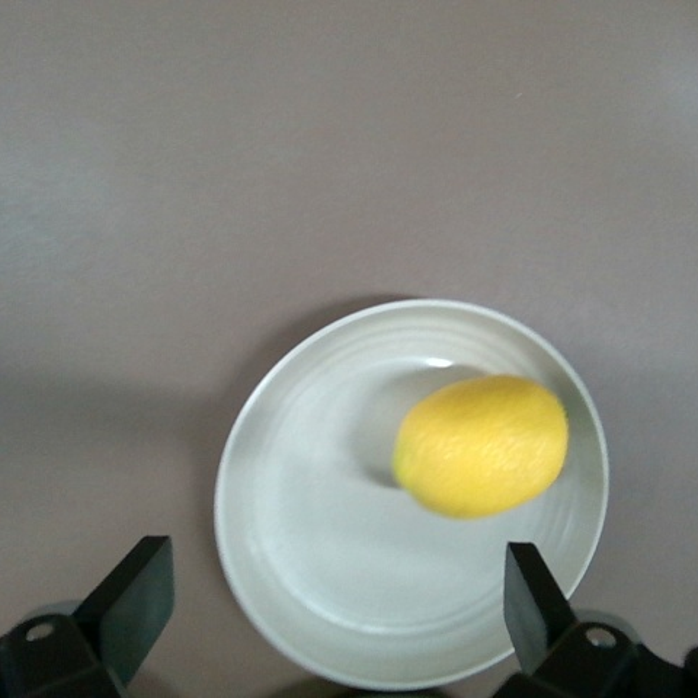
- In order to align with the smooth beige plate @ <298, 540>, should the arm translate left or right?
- left
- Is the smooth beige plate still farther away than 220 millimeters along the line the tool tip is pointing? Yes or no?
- no
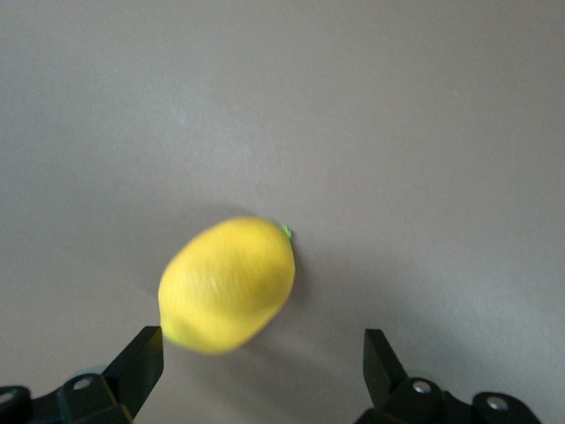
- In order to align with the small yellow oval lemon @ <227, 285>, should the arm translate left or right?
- left
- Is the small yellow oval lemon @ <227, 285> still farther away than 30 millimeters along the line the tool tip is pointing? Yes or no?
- no
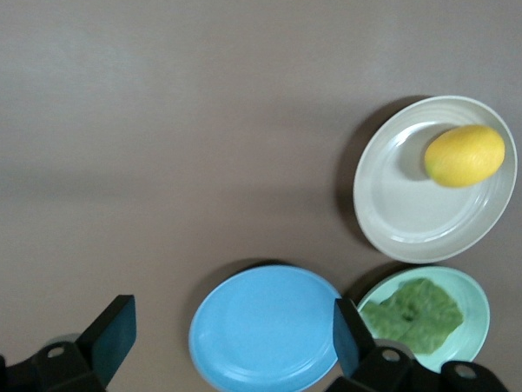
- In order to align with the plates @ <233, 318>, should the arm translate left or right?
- left
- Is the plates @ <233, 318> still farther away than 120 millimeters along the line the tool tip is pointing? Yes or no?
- yes
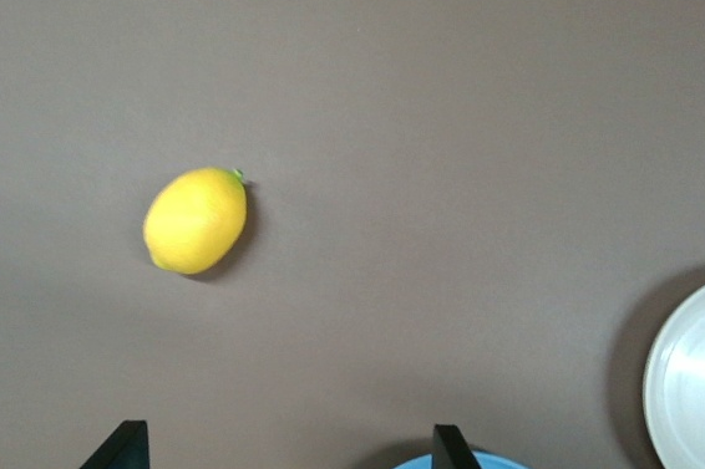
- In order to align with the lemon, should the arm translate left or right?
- left
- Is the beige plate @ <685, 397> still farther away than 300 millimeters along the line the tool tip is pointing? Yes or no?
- no
